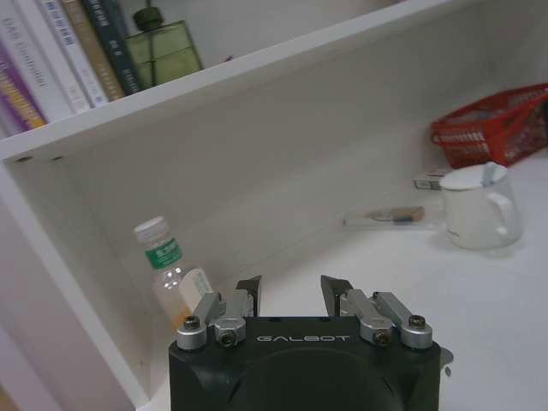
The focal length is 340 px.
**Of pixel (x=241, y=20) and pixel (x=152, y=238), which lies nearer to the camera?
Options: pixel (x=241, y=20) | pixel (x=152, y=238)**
pixel (x=152, y=238)

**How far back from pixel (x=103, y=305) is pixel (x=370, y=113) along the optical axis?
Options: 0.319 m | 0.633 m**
0.319 m

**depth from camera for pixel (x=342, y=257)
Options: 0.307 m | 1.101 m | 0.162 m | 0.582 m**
0.582 m

